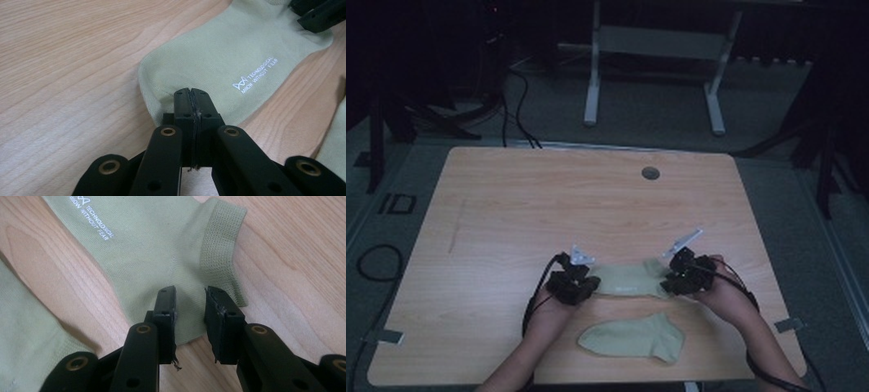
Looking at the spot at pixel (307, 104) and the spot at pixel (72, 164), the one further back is the spot at pixel (307, 104).
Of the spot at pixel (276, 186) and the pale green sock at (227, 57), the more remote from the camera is the pale green sock at (227, 57).
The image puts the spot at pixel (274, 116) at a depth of 12 centimetres.
